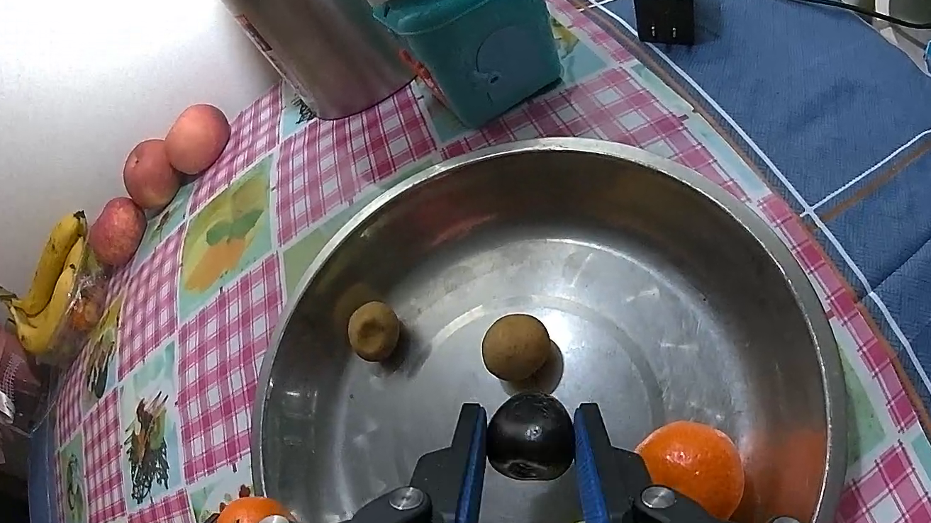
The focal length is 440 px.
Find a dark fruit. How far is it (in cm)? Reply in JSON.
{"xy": [528, 430], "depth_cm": 11.5}
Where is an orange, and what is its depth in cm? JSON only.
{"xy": [690, 459], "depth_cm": 11.4}
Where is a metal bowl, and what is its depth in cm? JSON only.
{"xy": [674, 308], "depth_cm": 16.3}
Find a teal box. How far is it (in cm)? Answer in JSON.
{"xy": [474, 30], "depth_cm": 17.6}
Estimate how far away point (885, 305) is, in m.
0.14
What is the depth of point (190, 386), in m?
0.23
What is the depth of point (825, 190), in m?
0.16
